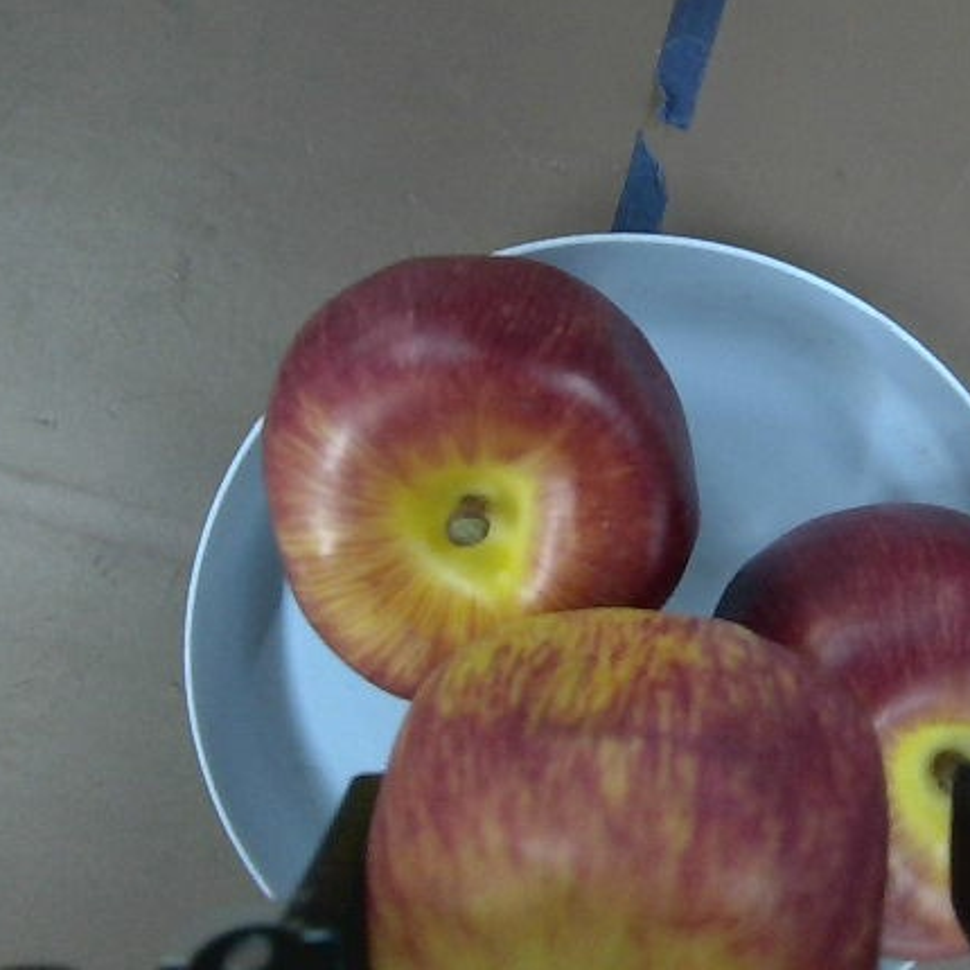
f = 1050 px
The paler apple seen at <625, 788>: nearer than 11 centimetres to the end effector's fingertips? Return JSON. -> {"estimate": true}
